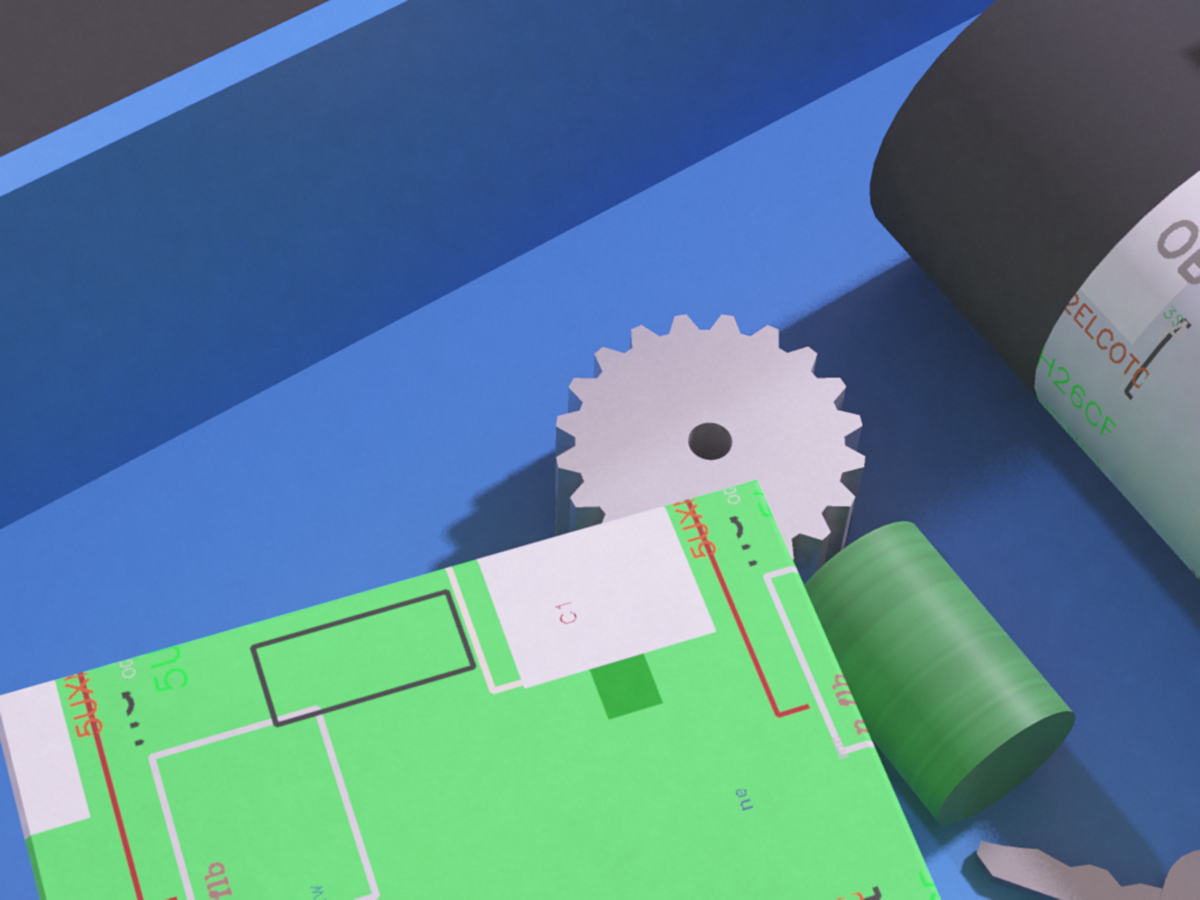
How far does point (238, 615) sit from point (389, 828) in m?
0.094

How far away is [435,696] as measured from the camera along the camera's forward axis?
0.299 metres

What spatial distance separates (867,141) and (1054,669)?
0.329 feet

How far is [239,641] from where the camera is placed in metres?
0.302

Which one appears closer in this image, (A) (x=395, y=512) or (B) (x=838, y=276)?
(A) (x=395, y=512)

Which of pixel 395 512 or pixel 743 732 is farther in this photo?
pixel 395 512

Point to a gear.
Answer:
[710, 434]

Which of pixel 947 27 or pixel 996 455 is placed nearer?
pixel 996 455

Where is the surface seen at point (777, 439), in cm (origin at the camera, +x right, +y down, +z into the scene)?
(2.6, -0.2, 37.0)

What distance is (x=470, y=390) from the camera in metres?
0.399

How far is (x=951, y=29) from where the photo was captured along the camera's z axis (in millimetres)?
441

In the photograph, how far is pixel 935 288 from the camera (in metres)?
0.412

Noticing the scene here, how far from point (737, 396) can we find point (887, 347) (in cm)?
4.2

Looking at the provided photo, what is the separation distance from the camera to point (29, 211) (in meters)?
0.333

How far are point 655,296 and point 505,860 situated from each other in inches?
5.56

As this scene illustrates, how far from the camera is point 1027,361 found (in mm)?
372

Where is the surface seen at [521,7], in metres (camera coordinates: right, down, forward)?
(-0.011, -0.063, 0.363)

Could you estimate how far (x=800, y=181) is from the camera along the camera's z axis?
423 mm
